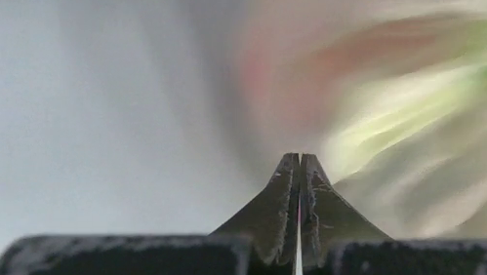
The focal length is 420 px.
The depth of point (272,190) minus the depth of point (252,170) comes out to -17.3 cm.
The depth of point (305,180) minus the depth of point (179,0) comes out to -15.7 cm.
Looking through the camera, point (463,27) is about 18.7 cm away.
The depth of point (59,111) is 23.9 cm.
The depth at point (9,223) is 22.6 cm.
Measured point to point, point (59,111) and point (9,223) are 6.0 cm apart.
